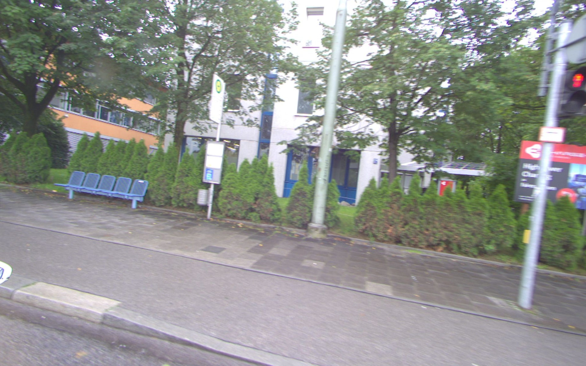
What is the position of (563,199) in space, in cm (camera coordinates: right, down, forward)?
(564, 16, 631)

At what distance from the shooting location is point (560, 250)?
20.2 feet

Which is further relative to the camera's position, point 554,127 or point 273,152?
point 273,152

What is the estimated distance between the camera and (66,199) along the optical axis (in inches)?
340

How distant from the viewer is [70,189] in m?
8.70

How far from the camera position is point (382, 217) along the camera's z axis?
685 cm

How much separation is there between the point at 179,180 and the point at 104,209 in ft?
6.56

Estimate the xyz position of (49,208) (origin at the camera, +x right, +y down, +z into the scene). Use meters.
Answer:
(-5.98, 0.40, 7.36)

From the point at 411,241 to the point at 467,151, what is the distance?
3013mm

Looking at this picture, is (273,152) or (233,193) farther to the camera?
(273,152)

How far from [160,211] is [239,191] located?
240 cm

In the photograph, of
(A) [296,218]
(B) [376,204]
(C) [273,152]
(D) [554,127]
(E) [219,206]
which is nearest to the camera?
(D) [554,127]

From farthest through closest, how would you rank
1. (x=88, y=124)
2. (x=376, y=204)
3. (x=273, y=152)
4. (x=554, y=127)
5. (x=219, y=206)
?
(x=88, y=124) > (x=273, y=152) > (x=219, y=206) > (x=376, y=204) > (x=554, y=127)

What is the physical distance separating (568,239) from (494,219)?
1.38 m

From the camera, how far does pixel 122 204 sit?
8613mm

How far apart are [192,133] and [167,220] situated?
37.5 ft

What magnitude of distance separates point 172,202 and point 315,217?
13.1 feet

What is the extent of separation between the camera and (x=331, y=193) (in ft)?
24.1

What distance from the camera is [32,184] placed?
384 inches

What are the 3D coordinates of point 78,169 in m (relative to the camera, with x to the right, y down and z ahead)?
(-6.44, -0.63, 8.99)

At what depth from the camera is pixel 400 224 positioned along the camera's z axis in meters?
6.78

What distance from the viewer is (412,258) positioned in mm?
6249
